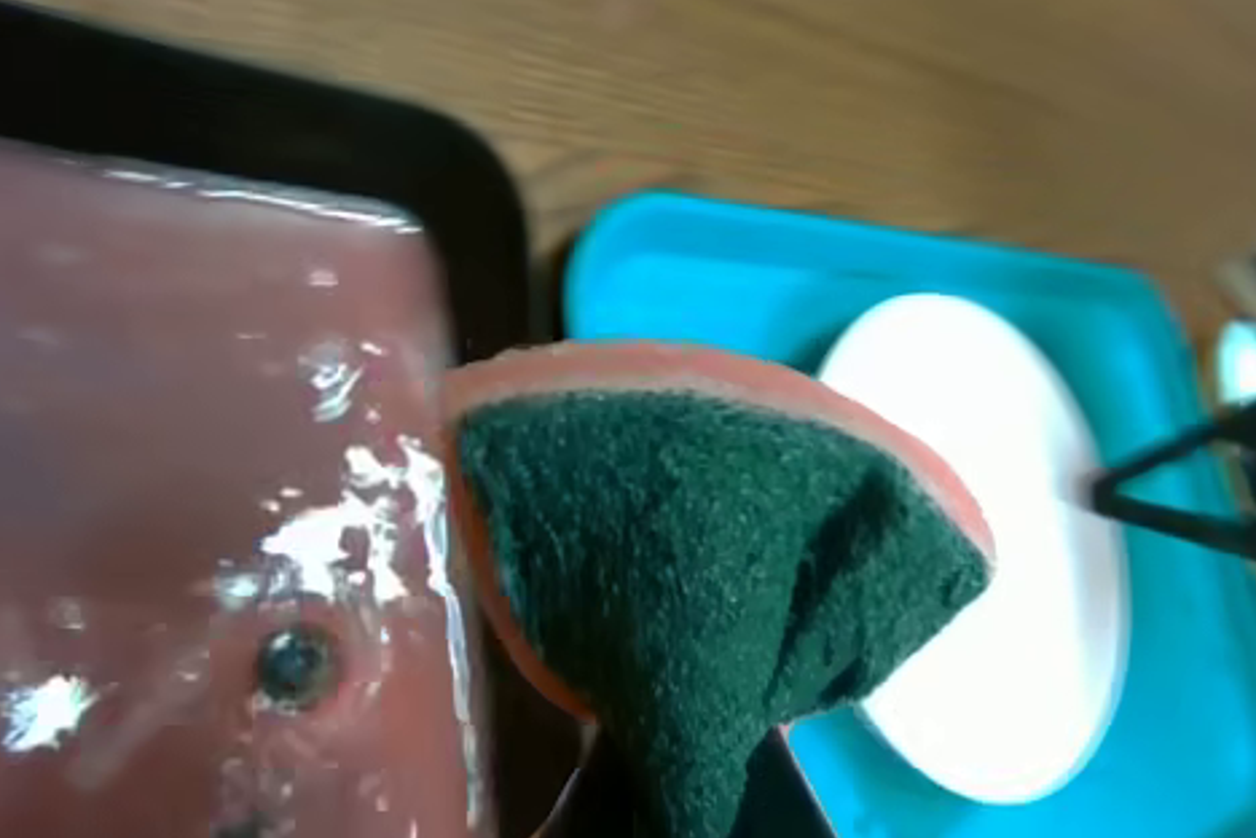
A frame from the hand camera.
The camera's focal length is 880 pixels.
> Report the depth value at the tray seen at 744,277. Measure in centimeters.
31.4 cm.
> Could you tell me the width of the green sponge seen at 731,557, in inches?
1.3 in.
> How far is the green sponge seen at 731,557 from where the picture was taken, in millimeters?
77 mm.
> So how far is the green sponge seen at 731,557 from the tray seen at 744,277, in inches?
9.7 in.
